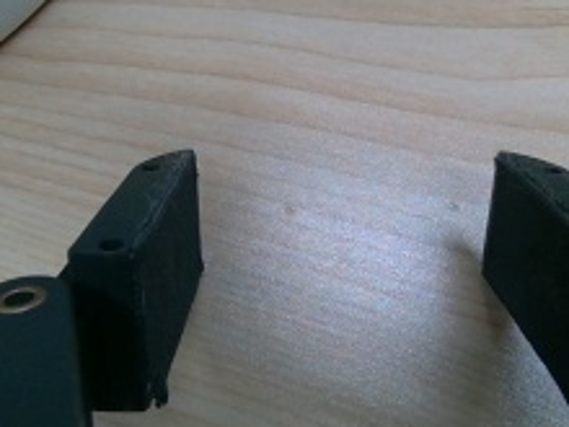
Question: How far apart are point (547, 267) and point (298, 141) in real space, point to point? Give it in centimeters. Leave out the unit.
Answer: 6.1

Question: How far apart are point (177, 358) and point (99, 84) in real space, point to point? Give it in centimeters. Leave out the unit.
Answer: 6.6

Question: How far apart are point (208, 262) and point (156, 399) in real space, point to point? Give it in centimeters. Leave out the unit.
Answer: 3.9

Question: What's the range from the camera to point (547, 267)? Give it in centimeters. Leave out the unit.
Answer: 7.9

Question: Compute the depth of point (298, 141) in camera coordinates. Give it in centimeters. Leave out the unit.
Answer: 12.4

